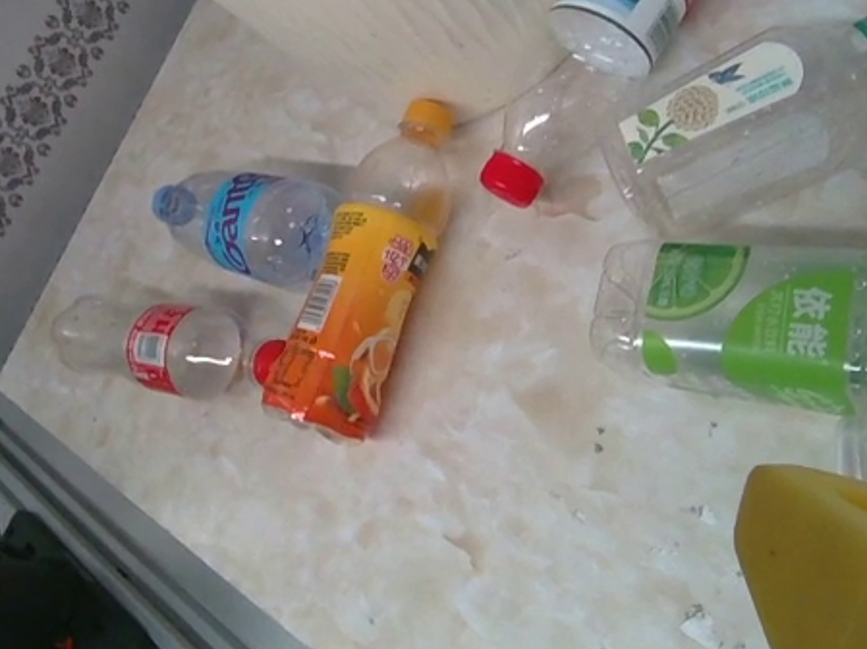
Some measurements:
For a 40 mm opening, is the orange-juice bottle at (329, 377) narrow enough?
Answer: nope
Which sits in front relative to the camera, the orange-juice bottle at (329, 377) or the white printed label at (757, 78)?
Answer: The white printed label, I think.
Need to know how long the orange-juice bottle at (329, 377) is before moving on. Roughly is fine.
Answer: I'd put the orange-juice bottle at (329, 377) at 205 mm.
